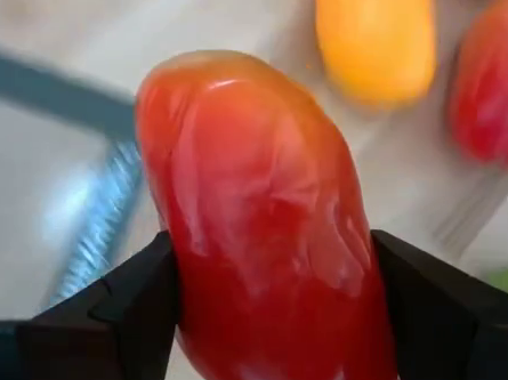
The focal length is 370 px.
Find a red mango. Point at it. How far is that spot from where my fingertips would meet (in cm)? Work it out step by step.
Where the fingertips would meet: pixel (270, 250), depth ~ 11.0 cm
Red mango: pixel (284, 325), depth ~ 8.3 cm
Forward = object depth - fingertip depth = 8.3 - 11.0 = -2.7 cm
Right of the fingertips ~ 0.1 cm
Down from the fingertips ~ 1.2 cm
Total distance = sqrt(forward**2 + right**2 + down**2) = sqrt((-2.7)**2 + 0.1**2 + 1.2**2) = 3.0 cm
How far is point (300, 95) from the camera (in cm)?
9.5
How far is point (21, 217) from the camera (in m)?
0.186
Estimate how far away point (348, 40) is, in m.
0.185
